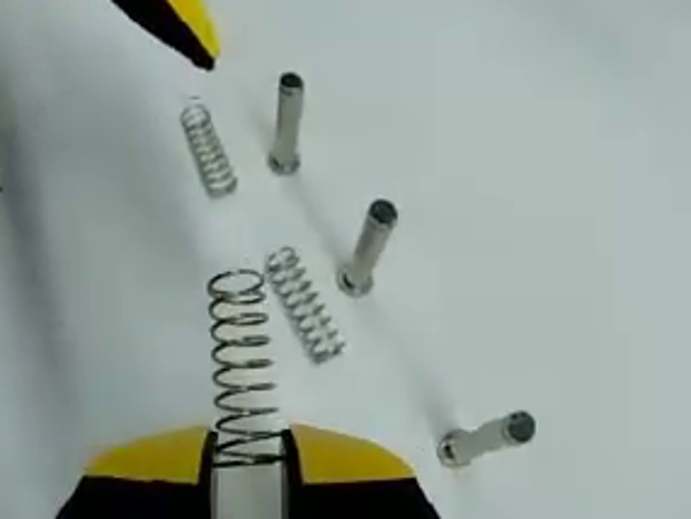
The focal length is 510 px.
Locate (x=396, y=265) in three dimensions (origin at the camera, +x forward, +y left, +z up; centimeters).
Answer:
(24.3, -2.4, -0.3)

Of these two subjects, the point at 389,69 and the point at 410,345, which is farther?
the point at 389,69

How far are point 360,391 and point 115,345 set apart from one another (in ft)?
0.35

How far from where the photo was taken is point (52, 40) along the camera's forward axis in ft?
0.93

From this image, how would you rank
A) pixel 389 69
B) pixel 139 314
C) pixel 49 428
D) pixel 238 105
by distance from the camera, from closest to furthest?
pixel 49 428, pixel 139 314, pixel 238 105, pixel 389 69

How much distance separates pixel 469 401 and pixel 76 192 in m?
0.21

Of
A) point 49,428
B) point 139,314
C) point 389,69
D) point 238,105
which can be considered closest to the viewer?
point 49,428

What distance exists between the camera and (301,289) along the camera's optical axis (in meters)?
0.23

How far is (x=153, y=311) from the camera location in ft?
0.69

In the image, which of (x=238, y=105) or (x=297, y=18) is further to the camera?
(x=297, y=18)

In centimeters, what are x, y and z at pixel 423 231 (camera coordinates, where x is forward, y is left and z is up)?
(25.4, -3.9, 1.3)

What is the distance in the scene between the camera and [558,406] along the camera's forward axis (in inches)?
8.72

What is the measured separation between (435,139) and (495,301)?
0.328 ft

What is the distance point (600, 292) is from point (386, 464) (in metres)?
0.20

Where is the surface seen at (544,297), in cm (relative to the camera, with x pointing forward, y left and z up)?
(24.8, -10.2, -2.0)

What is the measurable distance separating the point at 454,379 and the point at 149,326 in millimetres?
135

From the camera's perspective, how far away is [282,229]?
0.793 ft

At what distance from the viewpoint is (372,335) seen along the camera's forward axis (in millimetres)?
224

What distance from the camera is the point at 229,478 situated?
0.18 m

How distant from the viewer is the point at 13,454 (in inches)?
6.71

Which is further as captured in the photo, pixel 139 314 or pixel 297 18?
pixel 297 18

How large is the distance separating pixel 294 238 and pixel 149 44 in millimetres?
169

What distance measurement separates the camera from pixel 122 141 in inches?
9.90
